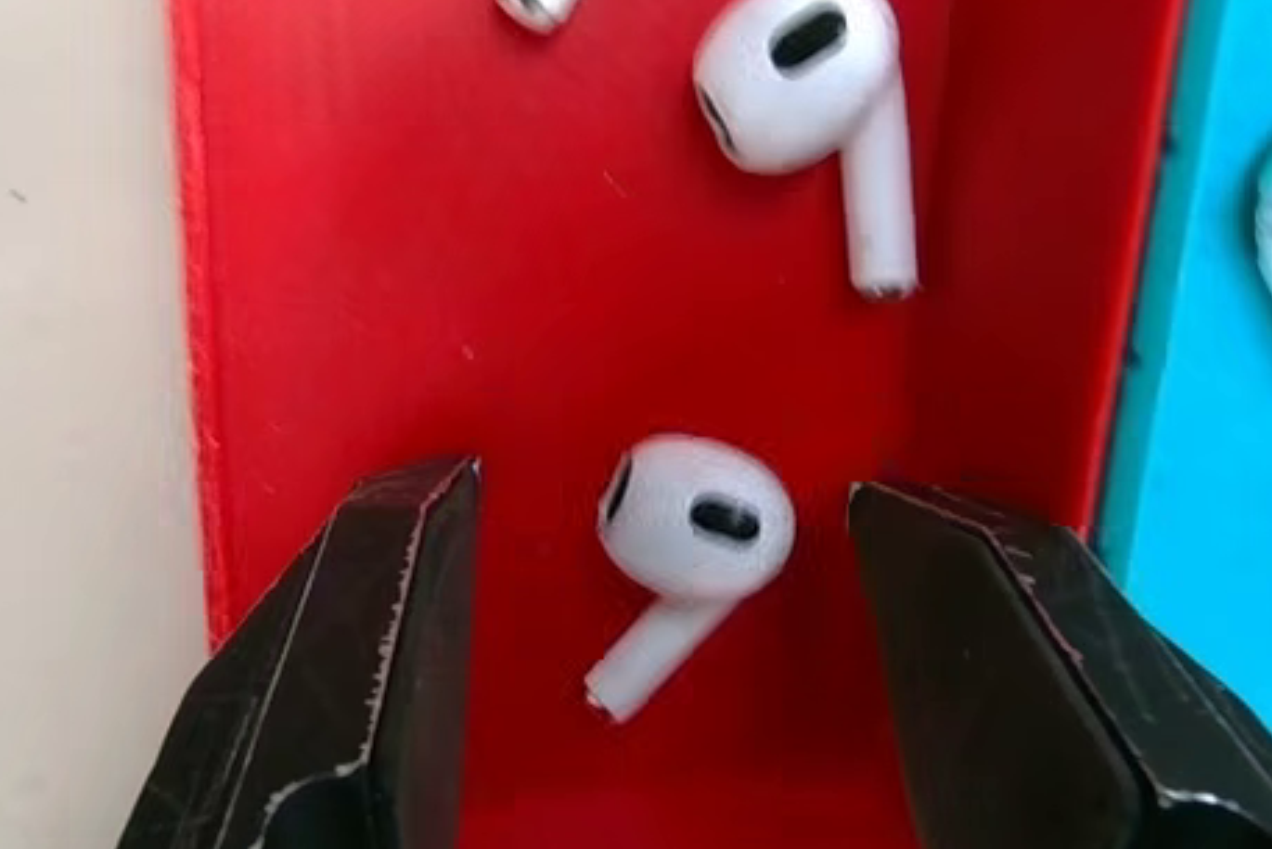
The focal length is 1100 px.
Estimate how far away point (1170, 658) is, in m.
0.069
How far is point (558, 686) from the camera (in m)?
0.112
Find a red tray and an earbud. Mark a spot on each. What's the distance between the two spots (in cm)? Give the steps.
Red tray: pixel (385, 187), depth ≈ 9.8 cm
Earbud: pixel (674, 546), depth ≈ 10.1 cm
Gap across the image ≈ 4.2 cm
Depth gap = 10.1 - 9.8 = 0.3 cm
Distance = √(gap across the image² + depth gap²) = √(4.2² + 0.3²) = 4.2 cm
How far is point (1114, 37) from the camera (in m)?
0.083
